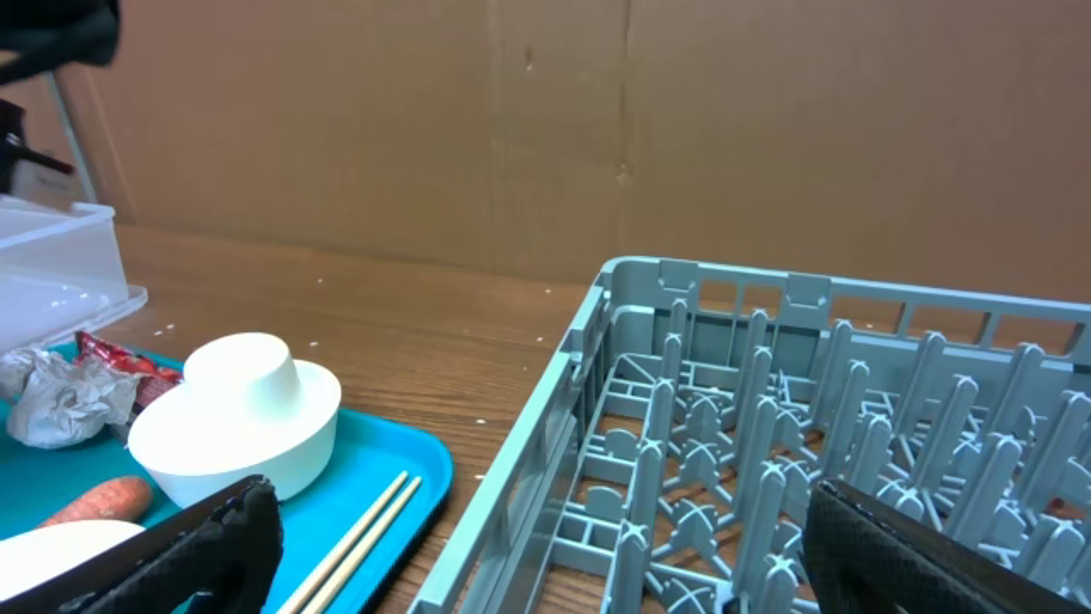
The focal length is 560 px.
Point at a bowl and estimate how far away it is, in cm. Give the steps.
Position in the image: (244, 420)
Edge pixels: (184, 378), (307, 484)
Size in the image = sqrt((307 - 184)**2 + (484 - 378)**2) = 162 px
True size ~ 9.4 cm
Depth = focal length * true size / size in the image = 560 * 9.4 / 162 = 32.5 cm
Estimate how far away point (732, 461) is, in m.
0.364
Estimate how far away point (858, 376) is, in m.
0.311
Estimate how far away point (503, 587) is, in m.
0.227
